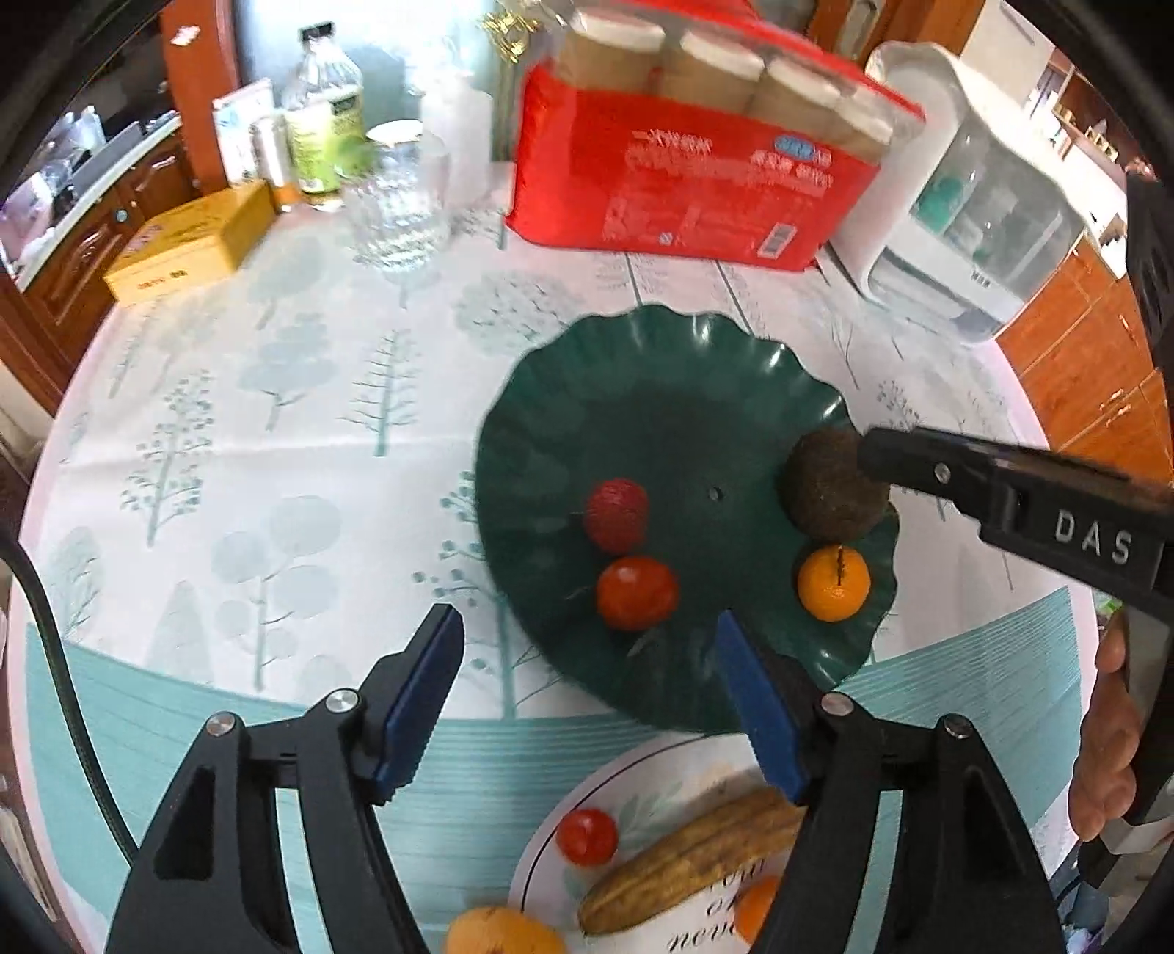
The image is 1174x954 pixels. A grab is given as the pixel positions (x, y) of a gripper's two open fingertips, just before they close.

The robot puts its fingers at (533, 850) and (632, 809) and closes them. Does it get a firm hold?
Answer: Yes

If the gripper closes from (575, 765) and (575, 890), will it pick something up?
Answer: Yes

